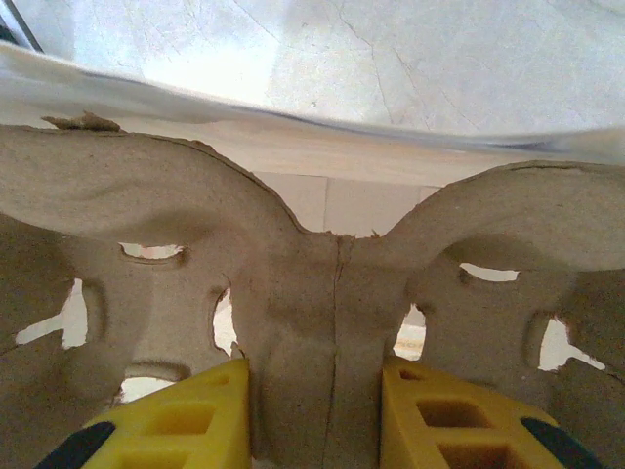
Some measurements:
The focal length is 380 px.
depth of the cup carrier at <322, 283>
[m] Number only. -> 0.081
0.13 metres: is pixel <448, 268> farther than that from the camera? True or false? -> False
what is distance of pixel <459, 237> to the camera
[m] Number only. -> 0.078
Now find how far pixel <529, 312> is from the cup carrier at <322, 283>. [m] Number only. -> 0.065
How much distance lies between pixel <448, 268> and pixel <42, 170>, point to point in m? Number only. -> 0.097
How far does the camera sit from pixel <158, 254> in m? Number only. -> 0.114
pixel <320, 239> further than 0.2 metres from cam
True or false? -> False
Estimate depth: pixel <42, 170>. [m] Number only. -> 0.074
